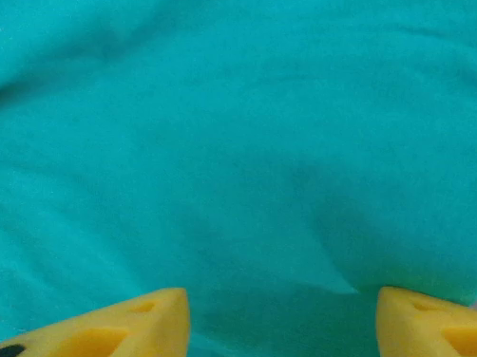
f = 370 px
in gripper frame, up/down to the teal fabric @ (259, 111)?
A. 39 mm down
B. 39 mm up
B
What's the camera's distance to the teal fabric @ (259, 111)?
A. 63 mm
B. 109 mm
B
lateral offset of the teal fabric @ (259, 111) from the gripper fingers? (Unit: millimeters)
7 mm to the left
